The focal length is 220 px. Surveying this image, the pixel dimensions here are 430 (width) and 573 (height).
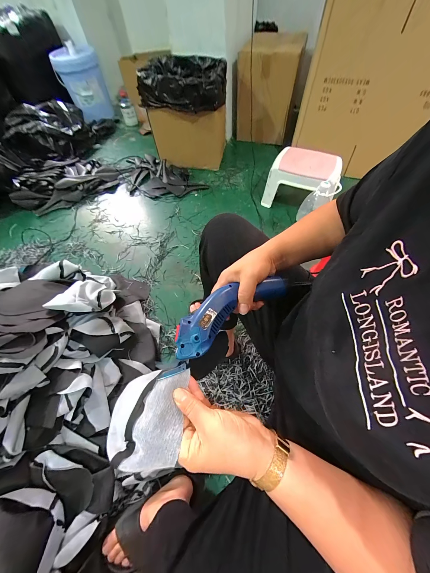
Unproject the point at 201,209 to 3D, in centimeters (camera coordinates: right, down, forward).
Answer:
(-6.9, -40.7, 114.0)

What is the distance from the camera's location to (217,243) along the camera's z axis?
485 millimetres

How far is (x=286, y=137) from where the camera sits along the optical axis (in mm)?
1415

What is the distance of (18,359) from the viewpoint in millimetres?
550

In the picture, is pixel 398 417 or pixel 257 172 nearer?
pixel 398 417

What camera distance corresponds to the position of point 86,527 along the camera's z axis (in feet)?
1.604

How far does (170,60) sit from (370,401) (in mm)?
1535

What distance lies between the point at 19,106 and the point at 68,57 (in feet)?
1.343

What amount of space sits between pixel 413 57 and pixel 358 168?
419mm

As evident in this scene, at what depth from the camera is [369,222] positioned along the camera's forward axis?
9.74 inches

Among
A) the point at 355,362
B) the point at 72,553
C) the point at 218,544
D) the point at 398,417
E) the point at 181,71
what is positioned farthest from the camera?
the point at 181,71

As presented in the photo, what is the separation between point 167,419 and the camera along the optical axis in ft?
0.803

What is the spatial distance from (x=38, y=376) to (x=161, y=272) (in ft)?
1.725

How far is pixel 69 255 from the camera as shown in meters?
1.003

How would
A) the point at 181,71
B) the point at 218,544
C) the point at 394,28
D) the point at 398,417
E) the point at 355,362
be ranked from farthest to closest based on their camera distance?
the point at 181,71
the point at 394,28
the point at 218,544
the point at 355,362
the point at 398,417

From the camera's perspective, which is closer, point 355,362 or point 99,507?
point 355,362

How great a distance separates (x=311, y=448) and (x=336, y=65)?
145.7cm

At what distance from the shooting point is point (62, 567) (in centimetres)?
45.2

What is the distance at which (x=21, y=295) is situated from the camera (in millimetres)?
696

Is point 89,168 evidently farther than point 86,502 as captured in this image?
Yes

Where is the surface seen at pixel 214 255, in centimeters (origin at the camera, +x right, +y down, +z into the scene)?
(-0.2, -7.0, 49.6)

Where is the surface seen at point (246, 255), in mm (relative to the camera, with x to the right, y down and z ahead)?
(51, -50, 352)

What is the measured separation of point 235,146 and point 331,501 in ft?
5.330
